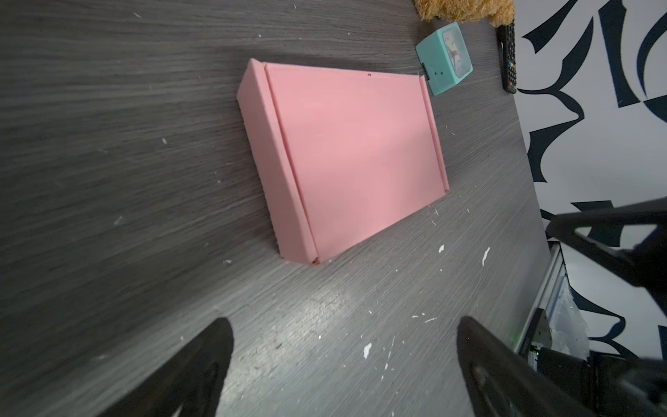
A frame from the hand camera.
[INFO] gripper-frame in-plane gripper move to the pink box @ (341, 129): Right: 2mm; up: 59mm.
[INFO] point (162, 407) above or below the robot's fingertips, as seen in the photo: Below.
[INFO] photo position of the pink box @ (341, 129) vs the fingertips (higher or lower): Higher.
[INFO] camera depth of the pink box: 144mm.
